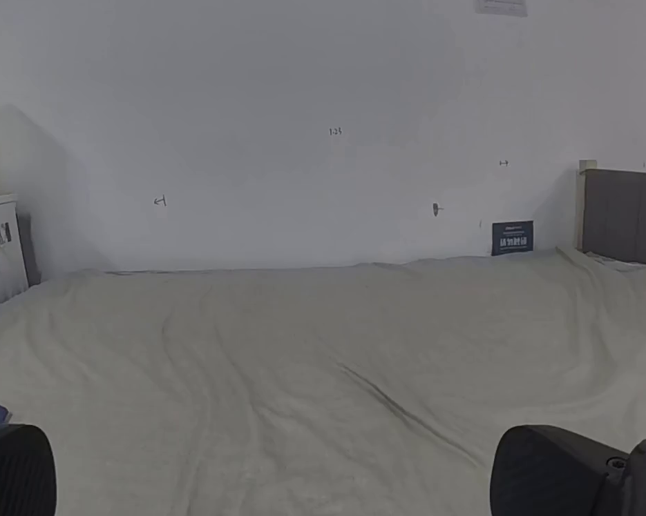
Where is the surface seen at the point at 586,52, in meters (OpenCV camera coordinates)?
(1.083, -0.784, 1.212)

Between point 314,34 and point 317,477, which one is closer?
point 317,477

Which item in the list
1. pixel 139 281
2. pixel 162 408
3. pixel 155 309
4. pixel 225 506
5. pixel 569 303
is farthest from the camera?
pixel 139 281

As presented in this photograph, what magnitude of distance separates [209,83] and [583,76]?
143.4 cm

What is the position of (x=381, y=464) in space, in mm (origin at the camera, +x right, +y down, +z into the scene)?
(77, 253, 442)

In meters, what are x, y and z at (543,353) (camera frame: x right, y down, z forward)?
(0.408, 0.177, 0.648)

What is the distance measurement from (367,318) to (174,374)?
0.43 m

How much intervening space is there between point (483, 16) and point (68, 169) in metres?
1.69

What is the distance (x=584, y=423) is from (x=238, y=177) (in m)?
1.20

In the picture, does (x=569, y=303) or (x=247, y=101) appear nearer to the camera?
(x=569, y=303)

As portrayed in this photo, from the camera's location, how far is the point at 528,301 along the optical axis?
0.88 metres

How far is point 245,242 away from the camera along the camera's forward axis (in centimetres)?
136.2

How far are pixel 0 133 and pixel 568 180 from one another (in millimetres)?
2341

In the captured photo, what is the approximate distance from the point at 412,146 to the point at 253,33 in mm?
676

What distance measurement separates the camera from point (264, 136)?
128.5 centimetres

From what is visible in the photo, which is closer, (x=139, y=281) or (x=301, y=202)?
(x=139, y=281)

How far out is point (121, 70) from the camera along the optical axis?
1.21 meters

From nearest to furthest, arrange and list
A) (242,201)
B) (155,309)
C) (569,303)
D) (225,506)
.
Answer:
(225,506) < (569,303) < (155,309) < (242,201)

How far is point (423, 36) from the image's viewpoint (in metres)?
1.22

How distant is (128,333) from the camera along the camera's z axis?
2.570 feet

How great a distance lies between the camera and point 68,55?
118.1 centimetres

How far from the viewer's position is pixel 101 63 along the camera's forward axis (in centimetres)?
119.7

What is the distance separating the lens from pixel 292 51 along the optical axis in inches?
47.98
